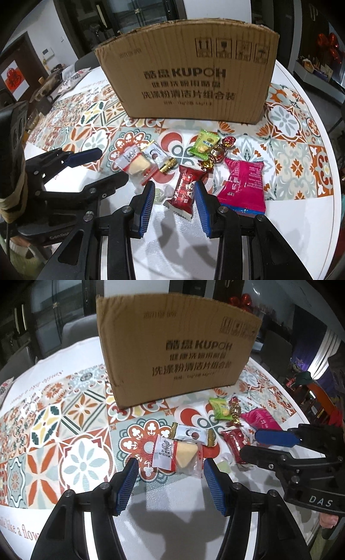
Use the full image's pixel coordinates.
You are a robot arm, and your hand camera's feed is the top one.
Prompt: Camera-to-small pale green candy located at (159, 194) range (cm)? Leave out the unit.
Response: 16.3

Prompt: I'd like to know the distance between the small pale green candy located at (159, 194) and the pink packet located at (243, 185). Measure in cm. Leave out the unit.
Response: 10.4

Prompt: From where this photo was taken, how far away is the yellow wedge located at (136, 164) (cm)? Leave out the unit.
Response: 18.3

Prompt: Camera distance of the cardboard box located at (187, 75) (cm)? Leave out the unit.
Response: 14.4

Prompt: Pick the farther one: the red candy packet located at (185, 189) or the pink packet located at (243, 185).
Response: red candy packet

Prompt: Could you estimate how far pixel (256, 59) is from the camera (cm)? Leave out the unit.
Response: 10.0

Prompt: Which of pixel (195, 144) and pixel (220, 67) is the camera farther from?
Response: pixel (195, 144)

